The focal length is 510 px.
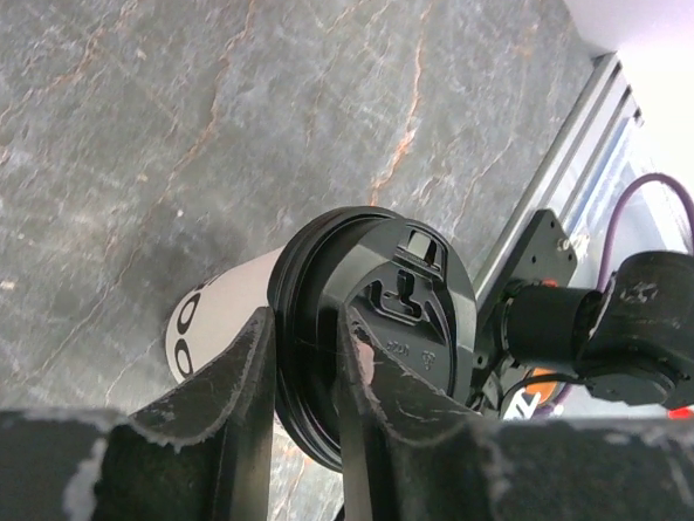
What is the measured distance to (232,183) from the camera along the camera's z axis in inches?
10.23

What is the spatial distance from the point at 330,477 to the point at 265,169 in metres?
0.240

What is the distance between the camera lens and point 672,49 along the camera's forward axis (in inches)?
19.35

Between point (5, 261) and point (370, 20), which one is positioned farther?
point (370, 20)

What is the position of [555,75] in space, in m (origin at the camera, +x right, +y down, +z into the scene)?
(0.183, -0.163, 0.455)

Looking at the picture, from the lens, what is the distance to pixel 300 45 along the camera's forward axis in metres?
0.285

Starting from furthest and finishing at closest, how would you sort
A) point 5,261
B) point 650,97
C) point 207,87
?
point 650,97 → point 207,87 → point 5,261

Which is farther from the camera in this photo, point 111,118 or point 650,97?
point 650,97

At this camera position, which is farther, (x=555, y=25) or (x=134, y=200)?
(x=555, y=25)

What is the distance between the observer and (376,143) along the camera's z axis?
12.72 inches

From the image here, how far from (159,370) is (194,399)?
17.2 centimetres

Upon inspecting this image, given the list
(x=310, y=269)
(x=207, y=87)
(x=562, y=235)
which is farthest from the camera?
(x=562, y=235)

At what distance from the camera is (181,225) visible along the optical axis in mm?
243

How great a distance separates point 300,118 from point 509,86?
0.211m

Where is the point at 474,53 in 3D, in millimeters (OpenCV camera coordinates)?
(95, -156, 384)

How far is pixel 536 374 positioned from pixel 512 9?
11.60 inches

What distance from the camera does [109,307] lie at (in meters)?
0.222

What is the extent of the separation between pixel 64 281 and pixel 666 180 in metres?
0.436

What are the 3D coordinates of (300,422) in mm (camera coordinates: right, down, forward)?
(-13, 45, 141)

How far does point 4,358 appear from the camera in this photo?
196mm

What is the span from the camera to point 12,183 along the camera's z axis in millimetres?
197

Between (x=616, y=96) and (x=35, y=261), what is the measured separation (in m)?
0.539

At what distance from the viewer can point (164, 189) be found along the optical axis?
0.237m
